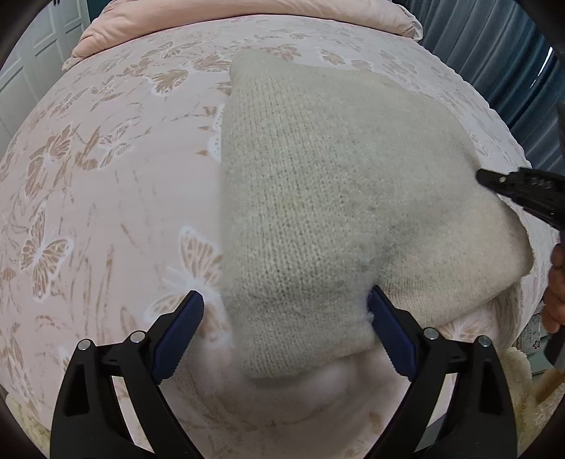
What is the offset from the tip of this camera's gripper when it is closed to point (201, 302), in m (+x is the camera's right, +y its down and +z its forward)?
(-0.046, 0.007, -0.016)

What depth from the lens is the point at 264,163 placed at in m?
0.103

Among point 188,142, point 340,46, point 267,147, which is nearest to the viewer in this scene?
point 267,147

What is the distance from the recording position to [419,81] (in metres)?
0.367

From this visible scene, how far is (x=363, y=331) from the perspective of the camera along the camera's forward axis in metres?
0.098

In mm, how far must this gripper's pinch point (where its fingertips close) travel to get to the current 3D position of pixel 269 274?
49

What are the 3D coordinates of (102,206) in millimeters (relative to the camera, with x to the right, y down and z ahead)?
(-159, -20, 144)

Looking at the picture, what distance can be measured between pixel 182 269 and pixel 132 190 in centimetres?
8.9

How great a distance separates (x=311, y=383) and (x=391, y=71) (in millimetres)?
554

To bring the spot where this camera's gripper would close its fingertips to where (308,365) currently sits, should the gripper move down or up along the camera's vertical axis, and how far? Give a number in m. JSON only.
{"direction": "down", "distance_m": 0.032}

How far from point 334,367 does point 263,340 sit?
2.44 inches

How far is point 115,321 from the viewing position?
0.350 feet

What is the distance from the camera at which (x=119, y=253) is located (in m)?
0.129

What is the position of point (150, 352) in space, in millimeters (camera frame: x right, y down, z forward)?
(-48, 45, 59)

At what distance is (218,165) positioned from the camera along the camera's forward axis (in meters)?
0.172

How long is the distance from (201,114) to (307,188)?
177mm

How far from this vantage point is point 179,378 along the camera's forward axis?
0.098 m

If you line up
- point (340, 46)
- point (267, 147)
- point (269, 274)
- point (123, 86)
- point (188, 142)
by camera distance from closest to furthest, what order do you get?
1. point (269, 274)
2. point (267, 147)
3. point (188, 142)
4. point (123, 86)
5. point (340, 46)

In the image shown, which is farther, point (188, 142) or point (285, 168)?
point (188, 142)

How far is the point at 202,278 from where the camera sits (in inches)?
5.16

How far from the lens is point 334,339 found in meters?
0.094

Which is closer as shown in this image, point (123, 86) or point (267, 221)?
point (267, 221)

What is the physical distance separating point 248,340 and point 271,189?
0.227ft

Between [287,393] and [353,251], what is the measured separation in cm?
9.4

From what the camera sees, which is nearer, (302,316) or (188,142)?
(302,316)

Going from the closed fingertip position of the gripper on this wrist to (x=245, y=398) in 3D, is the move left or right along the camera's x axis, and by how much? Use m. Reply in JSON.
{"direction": "left", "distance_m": 0.021}

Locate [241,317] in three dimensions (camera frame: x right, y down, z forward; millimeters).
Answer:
(-18, 39, 89)
